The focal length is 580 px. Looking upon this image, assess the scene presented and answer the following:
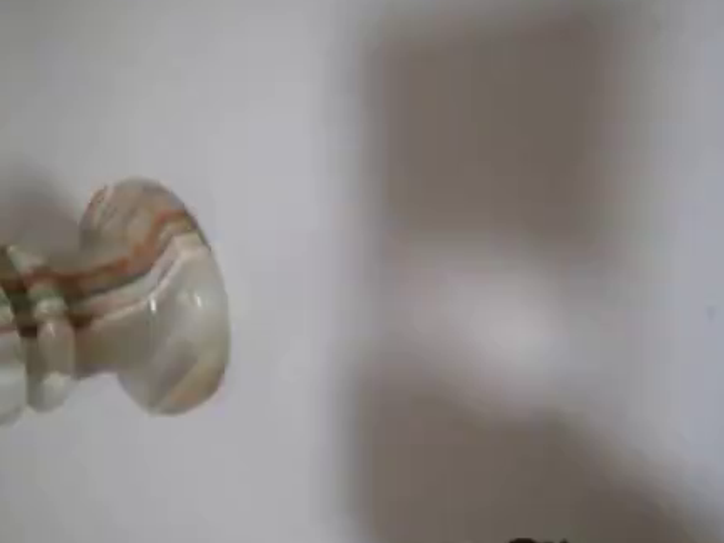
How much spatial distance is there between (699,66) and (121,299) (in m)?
0.123

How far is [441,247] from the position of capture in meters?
0.112

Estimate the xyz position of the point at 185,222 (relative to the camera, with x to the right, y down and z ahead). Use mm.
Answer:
(-43, -12, 142)

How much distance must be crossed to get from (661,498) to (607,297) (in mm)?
36

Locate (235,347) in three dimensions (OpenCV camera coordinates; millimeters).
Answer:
(-32, 20, 148)

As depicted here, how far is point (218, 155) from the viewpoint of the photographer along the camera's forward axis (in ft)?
0.466

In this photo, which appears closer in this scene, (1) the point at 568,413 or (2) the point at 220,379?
(1) the point at 568,413

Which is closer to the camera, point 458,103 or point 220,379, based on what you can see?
point 458,103

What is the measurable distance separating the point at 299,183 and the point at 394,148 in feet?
0.084

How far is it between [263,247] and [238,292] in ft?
0.050

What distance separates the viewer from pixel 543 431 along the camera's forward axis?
10.5 centimetres

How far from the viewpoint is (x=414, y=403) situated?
0.121 m

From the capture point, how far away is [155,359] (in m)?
0.143

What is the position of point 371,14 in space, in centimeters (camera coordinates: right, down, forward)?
(0.2, -4.8, 11.3)

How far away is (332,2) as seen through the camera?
0.118 meters

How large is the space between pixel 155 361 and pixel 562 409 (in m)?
0.096

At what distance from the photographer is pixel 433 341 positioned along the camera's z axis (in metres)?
0.116

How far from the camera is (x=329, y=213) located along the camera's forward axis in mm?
126

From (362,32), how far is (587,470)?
91mm

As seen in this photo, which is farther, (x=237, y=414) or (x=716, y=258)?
(x=237, y=414)

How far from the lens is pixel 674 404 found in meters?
0.093
